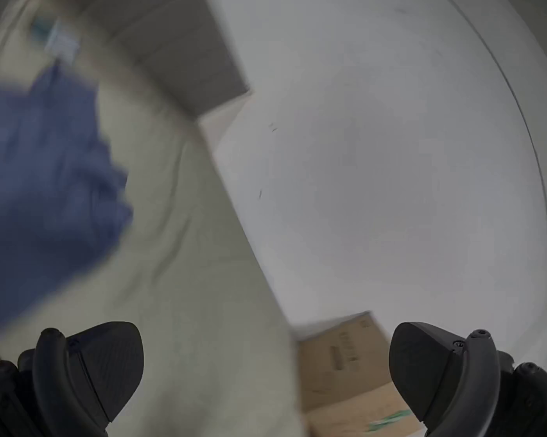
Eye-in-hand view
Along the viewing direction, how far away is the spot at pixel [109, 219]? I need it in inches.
approx. 13.0 in

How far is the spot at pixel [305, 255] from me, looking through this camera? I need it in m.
approx. 1.267 m

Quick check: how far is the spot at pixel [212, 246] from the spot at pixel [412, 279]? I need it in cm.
approx. 122.7 cm

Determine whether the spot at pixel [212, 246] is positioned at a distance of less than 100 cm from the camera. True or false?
true

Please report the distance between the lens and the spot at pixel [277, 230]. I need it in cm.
approx. 127.3 cm

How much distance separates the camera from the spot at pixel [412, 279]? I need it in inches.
approx. 47.6 in

